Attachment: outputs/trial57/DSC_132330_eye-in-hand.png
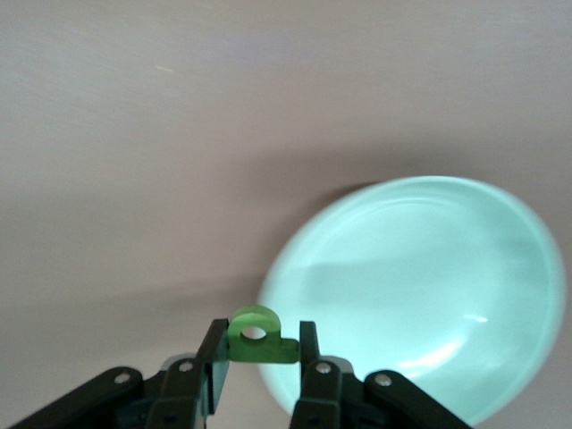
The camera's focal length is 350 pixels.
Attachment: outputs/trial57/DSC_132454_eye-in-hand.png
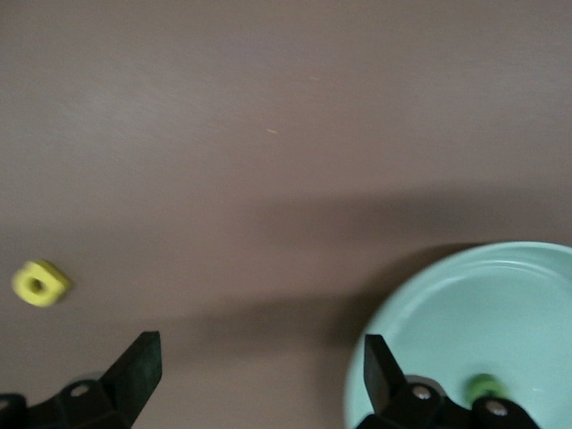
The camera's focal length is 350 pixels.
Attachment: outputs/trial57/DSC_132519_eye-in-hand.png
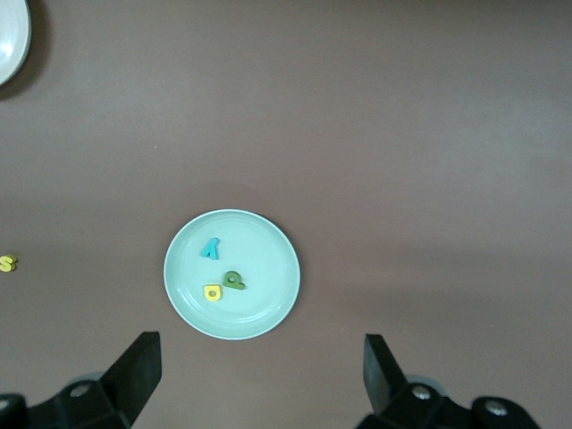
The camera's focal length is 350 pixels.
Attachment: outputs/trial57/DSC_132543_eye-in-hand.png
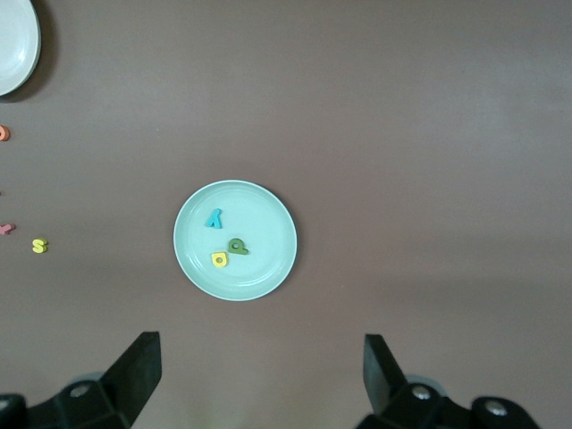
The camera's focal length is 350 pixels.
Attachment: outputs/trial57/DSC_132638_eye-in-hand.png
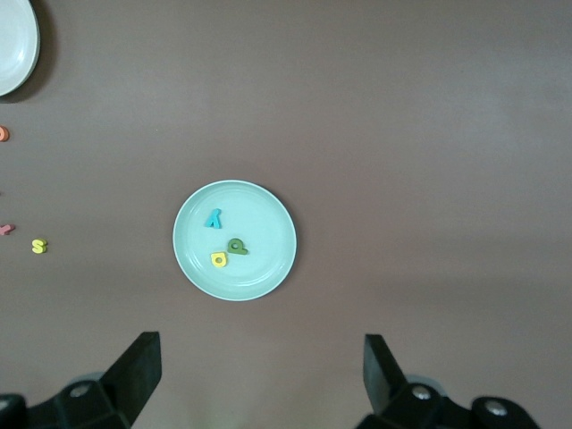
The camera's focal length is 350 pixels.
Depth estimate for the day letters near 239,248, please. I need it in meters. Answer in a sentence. The depth is 0.568 m.
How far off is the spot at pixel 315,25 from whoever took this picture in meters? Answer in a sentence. The depth is 0.506 m.
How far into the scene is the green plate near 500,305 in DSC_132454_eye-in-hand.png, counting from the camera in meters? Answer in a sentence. I'd say 0.226 m.
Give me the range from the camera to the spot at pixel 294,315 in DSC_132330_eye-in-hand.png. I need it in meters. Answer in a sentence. The depth is 0.231 m.
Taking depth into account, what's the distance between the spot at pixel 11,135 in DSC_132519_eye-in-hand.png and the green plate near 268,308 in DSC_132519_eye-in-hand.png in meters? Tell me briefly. Looks like 0.457 m.
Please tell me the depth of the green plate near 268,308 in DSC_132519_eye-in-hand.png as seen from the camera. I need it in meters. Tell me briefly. Somewhere near 0.527 m.
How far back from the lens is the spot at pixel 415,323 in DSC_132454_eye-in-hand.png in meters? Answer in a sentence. It's roughly 0.225 m from the lens.
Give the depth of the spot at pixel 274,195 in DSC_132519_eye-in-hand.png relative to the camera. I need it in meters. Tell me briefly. Around 0.509 m.
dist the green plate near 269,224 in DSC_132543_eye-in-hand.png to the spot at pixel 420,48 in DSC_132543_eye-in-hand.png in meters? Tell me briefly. About 0.348 m apart.
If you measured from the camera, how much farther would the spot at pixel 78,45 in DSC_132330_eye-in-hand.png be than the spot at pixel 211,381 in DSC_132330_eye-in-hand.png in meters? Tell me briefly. Estimated 0.064 m.
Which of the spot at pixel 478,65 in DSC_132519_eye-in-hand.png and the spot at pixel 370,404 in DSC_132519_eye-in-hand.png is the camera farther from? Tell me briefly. Probably the spot at pixel 370,404 in DSC_132519_eye-in-hand.png.
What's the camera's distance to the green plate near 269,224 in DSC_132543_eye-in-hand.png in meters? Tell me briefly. Estimated at 0.563 m.
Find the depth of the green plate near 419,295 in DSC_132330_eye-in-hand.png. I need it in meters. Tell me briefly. Looks like 0.242 m.
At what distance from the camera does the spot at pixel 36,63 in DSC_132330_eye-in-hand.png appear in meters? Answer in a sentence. The depth is 0.189 m.
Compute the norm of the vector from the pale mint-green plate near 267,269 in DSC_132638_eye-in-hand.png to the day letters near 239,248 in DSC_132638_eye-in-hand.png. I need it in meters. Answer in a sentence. I get 0.059 m.
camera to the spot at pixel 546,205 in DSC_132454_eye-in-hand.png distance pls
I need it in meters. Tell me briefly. Somewhere near 0.222 m.
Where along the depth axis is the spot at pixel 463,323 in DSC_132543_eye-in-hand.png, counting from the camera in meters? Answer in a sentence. It's about 0.575 m away.
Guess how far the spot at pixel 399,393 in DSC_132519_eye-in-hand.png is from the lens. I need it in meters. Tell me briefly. Approximately 0.106 m.
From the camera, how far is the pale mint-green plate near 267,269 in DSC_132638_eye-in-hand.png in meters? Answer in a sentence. That's 0.574 m.
